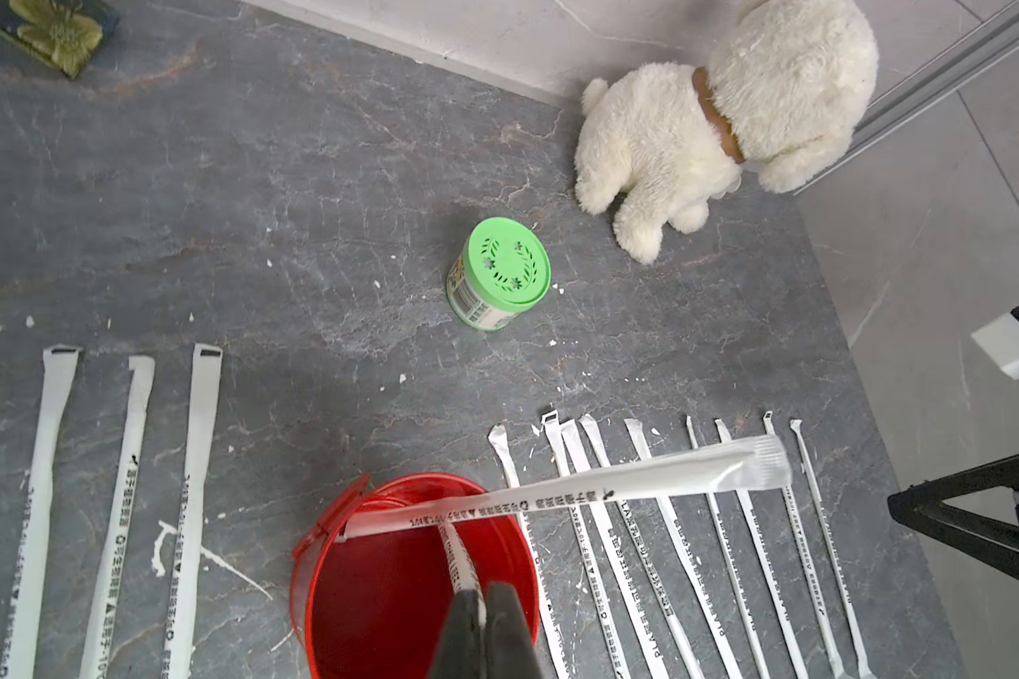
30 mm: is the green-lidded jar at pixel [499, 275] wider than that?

Yes

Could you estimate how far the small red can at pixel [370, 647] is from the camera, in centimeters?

About 24.8 cm

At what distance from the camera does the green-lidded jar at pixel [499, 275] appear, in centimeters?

About 32.1 cm

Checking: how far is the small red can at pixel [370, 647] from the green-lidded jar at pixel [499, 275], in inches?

About 9.0 in

